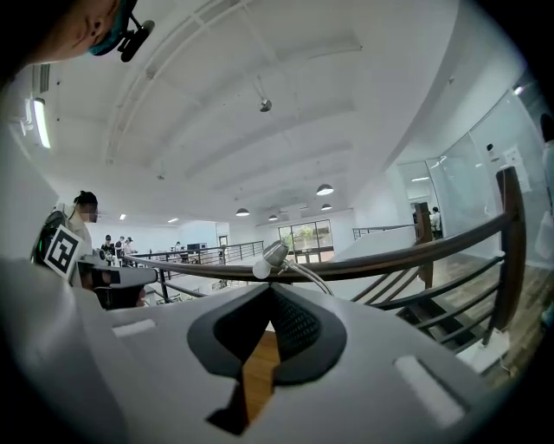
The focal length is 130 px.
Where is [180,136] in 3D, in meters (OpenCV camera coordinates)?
(-2.229, -1.950, 2.298)

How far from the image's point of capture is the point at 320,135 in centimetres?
297.1

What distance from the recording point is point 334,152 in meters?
3.540

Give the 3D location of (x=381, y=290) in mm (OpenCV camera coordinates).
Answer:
(1564, 1048, 1520)

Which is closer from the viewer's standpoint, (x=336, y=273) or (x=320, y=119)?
(x=336, y=273)

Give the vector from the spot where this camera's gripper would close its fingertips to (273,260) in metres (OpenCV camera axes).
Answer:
(0.000, 0.030, 0.163)

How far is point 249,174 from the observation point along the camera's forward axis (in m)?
4.398

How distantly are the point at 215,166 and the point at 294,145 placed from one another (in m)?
2.484

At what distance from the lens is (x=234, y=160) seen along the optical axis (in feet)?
11.768

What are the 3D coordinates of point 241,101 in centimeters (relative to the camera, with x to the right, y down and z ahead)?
(-68.3, -225.9, 192.5)

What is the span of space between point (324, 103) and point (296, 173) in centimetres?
256.8

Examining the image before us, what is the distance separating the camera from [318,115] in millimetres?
2402

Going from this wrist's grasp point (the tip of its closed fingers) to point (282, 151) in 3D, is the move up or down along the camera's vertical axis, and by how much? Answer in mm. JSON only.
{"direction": "up", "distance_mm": 2059}

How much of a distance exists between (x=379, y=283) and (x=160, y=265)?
2732 millimetres

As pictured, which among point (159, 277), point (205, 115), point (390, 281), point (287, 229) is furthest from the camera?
point (287, 229)

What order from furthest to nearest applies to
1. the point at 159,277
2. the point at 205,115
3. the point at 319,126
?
the point at 319,126 → the point at 205,115 → the point at 159,277

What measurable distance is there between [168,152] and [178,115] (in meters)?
1.215

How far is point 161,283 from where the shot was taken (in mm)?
1011

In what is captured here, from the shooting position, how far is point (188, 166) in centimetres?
337.6

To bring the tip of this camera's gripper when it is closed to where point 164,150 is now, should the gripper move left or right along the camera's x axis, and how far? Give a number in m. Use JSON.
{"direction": "left", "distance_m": 2.888}

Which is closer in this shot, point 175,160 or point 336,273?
point 336,273

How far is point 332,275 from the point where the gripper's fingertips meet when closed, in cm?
44.6

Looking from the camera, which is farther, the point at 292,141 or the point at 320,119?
the point at 292,141

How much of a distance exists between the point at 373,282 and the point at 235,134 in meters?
3.958

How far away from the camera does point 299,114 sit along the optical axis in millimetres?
2397

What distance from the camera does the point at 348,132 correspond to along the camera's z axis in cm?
276.2

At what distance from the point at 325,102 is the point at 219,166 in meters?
3.324
